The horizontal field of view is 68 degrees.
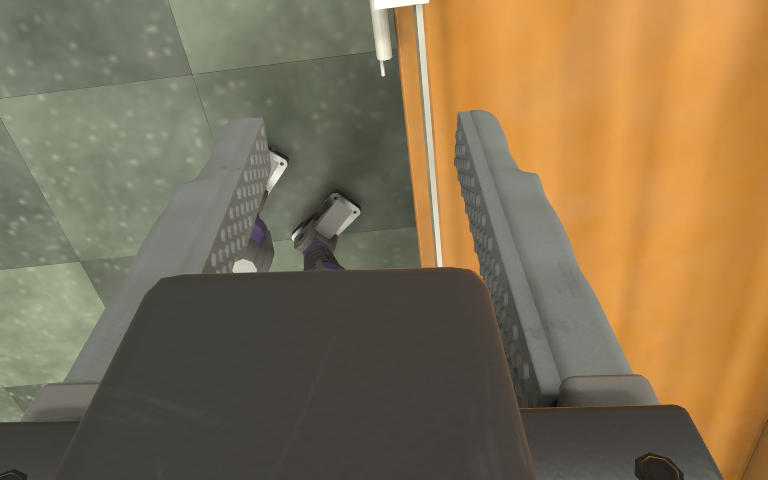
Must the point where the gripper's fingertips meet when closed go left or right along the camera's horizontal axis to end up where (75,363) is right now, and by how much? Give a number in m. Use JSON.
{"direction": "left", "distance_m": 0.040}

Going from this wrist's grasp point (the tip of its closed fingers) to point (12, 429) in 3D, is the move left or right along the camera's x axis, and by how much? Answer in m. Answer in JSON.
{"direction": "left", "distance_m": 0.036}

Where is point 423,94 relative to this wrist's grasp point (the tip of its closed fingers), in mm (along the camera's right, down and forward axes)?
(26, -43, 112)

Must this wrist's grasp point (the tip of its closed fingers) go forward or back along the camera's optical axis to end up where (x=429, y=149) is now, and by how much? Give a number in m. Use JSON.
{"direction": "forward", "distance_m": 0.130}

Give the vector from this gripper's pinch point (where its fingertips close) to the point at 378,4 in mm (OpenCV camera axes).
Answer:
(4, -76, 85)

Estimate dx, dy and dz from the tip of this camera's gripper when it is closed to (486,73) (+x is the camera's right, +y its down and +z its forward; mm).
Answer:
(62, -61, 140)

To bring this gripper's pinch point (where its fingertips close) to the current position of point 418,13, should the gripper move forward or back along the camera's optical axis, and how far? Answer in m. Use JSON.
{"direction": "forward", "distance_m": 0.090}

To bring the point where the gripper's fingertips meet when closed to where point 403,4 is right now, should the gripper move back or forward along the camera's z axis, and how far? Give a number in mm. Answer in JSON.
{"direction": "forward", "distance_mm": 85}

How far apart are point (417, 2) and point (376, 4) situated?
1.8 cm

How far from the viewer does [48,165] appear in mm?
1270

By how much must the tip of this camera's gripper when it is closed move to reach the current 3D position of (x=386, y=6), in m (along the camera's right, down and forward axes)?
(0.008, -0.075, 0.086)

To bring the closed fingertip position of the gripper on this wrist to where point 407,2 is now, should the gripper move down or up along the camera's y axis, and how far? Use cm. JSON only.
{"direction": "up", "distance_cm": 7.6}

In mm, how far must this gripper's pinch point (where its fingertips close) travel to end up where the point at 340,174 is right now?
1135

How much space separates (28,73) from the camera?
1.15 meters

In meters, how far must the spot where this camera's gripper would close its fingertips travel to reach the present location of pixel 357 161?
1.12

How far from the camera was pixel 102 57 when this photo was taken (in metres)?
1.13

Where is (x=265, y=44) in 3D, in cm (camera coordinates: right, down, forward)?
(-23.5, -38.7, 111.8)

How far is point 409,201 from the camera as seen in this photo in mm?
1335
